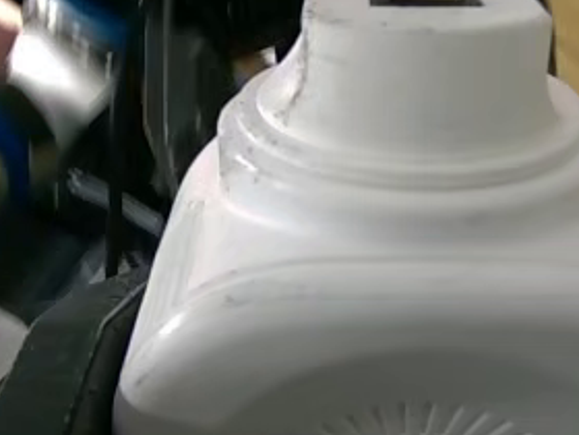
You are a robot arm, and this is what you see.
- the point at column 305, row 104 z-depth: 0.071 m
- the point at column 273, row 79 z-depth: 0.078 m
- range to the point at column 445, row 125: 0.067 m
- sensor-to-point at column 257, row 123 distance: 0.075 m
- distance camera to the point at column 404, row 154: 0.068 m
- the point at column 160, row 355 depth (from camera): 0.067 m
